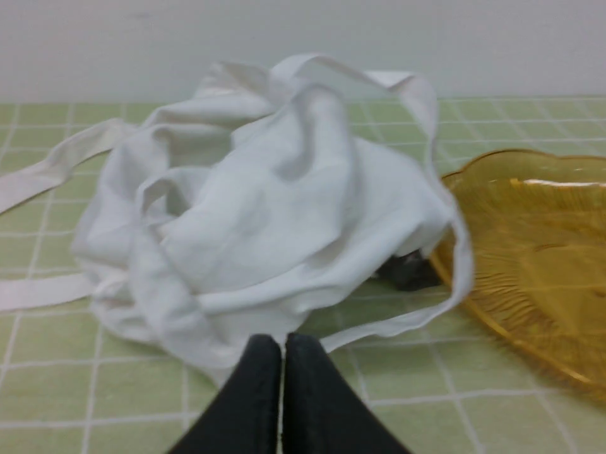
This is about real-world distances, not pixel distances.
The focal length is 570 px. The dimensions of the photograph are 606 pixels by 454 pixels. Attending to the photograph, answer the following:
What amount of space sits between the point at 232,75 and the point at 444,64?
0.282 m

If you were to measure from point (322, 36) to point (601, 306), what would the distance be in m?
0.343

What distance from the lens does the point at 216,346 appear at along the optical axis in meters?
0.291

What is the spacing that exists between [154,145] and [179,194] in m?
0.133

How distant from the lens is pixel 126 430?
0.279 m

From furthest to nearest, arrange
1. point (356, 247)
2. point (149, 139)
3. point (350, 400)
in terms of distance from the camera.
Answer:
point (149, 139)
point (356, 247)
point (350, 400)

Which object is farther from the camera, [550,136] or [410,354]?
[550,136]

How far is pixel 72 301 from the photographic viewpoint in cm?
34.5

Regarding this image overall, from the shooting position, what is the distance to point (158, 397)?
0.297 m

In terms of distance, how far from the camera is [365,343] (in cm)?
33.6

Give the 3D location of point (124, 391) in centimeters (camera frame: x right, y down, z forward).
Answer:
(-9.4, 8.8, 29.7)

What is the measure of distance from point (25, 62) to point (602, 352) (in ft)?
1.698

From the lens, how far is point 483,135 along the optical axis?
56.0 cm

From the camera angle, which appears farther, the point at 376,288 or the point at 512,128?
the point at 512,128

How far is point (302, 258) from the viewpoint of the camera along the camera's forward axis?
26.6 centimetres

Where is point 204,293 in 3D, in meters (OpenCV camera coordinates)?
(-0.048, 0.033, 0.276)

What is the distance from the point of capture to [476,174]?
0.442 m

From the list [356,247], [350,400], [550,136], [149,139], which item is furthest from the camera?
[550,136]

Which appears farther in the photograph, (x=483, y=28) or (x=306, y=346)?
(x=483, y=28)

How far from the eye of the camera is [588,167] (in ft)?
1.486

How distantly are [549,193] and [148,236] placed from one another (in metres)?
0.326

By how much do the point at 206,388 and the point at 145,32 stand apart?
0.359 metres

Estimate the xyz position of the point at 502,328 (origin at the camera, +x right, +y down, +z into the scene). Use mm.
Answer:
(110, 57, 323)
